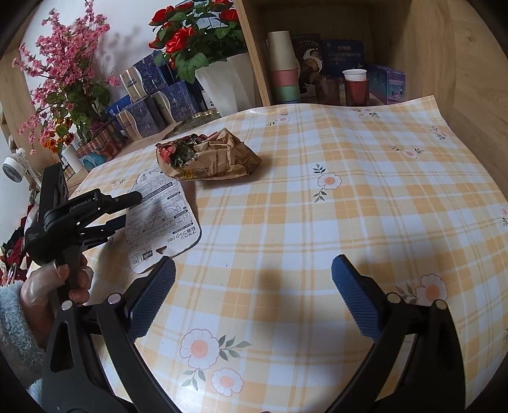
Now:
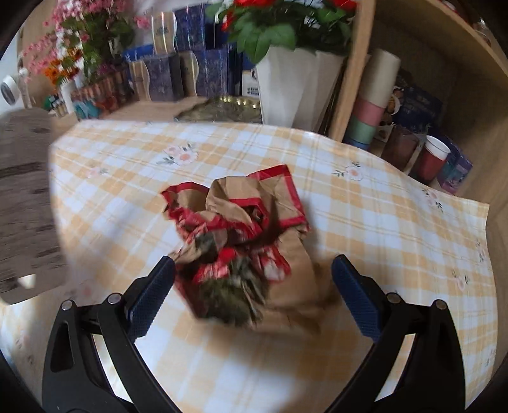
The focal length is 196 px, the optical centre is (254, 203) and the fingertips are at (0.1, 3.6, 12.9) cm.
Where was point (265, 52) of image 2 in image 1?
[194, 74]
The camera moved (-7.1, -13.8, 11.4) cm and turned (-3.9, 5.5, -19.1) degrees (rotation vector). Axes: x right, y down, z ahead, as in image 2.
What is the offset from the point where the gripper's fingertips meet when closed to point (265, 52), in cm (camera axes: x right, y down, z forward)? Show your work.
Same point in image 1: (194, 74)
Lens distortion: too large to triangulate
Depth by eye ≈ 19.5 cm
Right of the camera ≈ 1.4 cm
Down from the camera ≈ -19.3 cm
Offset = (right, down, depth) - fingertips = (1.4, -19.3, 19.5) - (0.1, 3.6, 12.9) = (1.3, -22.9, 6.6) cm
Between the fingers? no
